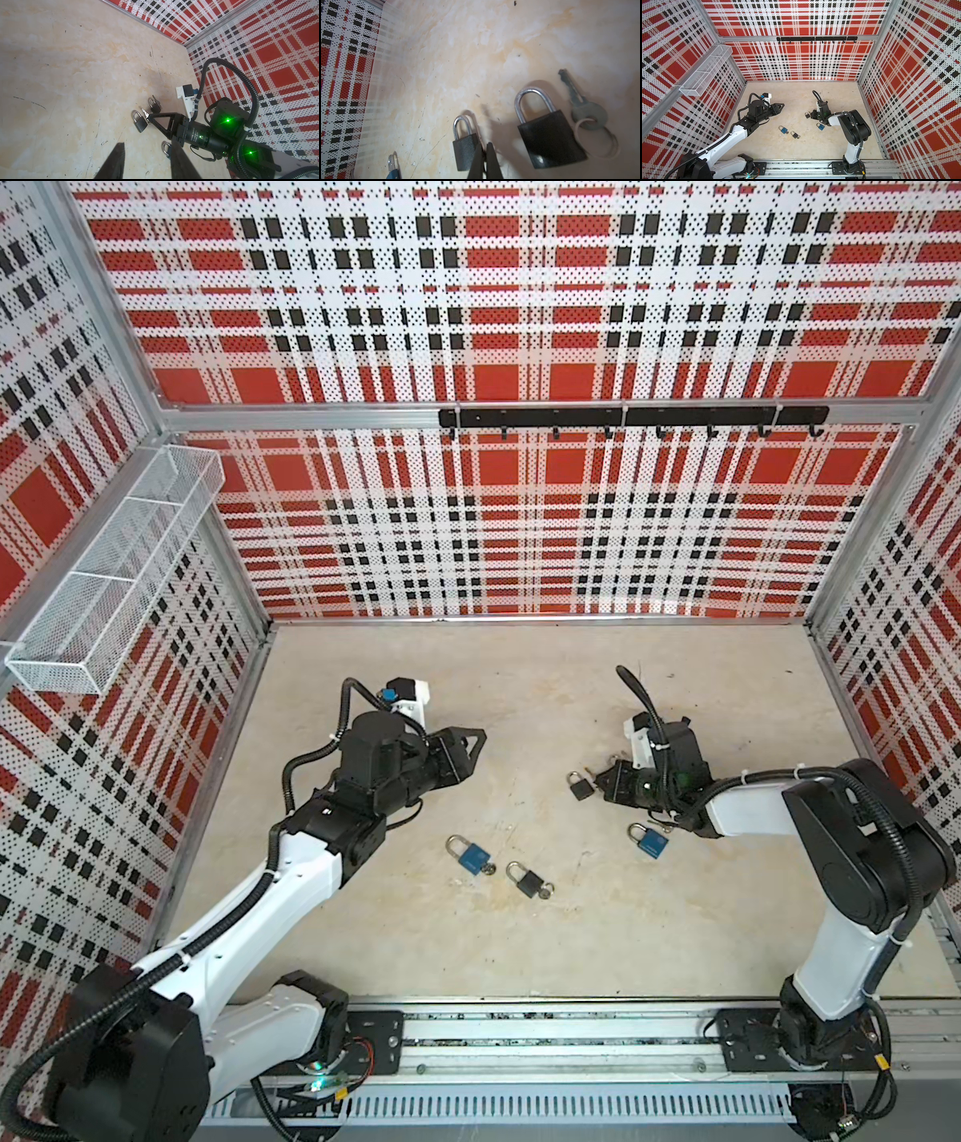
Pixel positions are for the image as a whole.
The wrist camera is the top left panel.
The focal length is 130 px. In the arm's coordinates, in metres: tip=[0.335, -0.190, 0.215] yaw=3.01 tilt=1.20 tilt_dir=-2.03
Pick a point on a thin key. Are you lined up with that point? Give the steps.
Thin key: pixel (145, 112)
Spot straight below the gripper: (71, 165)
Offset right in the image ≈ 0.164 m
Offset up in the image ≈ 0.127 m
Image right, in the arm's axes = (cos(yaw), sin(yaw)) = (cos(3.01), sin(3.01)) = (-0.991, 0.131)
Image up, in the arm's axes = (-sin(yaw), cos(yaw)) = (-0.131, -0.991)
Move = offset right × image right + offset up × image up = 0.164 × (-0.991, 0.131) + 0.127 × (-0.131, -0.991) = (-0.179, -0.104) m
New position = tip + move = (0.335, -0.190) + (-0.179, -0.104) = (0.156, -0.294) m
Length of the move = √((-0.179)² + (-0.104)²) = 0.207 m
Lined up (within 0.02 m)? 0.207 ≥ 0.02, so no
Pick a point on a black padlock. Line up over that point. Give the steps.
Black padlock: pixel (141, 124)
Spot straight below the gripper: (71, 165)
Offset right in the image ≈ 0.142 m
Offset up in the image ≈ 0.089 m
Image right, in the arm's axes = (cos(yaw), sin(yaw)) = (cos(3.01), sin(3.01)) = (-0.991, 0.131)
Image up, in the arm's axes = (-sin(yaw), cos(yaw)) = (-0.131, -0.991)
Move = offset right × image right + offset up × image up = 0.142 × (-0.991, 0.131) + 0.089 × (-0.131, -0.991) = (-0.152, -0.070) m
New position = tip + move = (0.335, -0.190) + (-0.152, -0.070) = (0.183, -0.260) m
Length of the move = √((-0.152)² + (-0.070)²) = 0.167 m
Already lined up (within 0.02 m)? 0.167 ≥ 0.02, so no
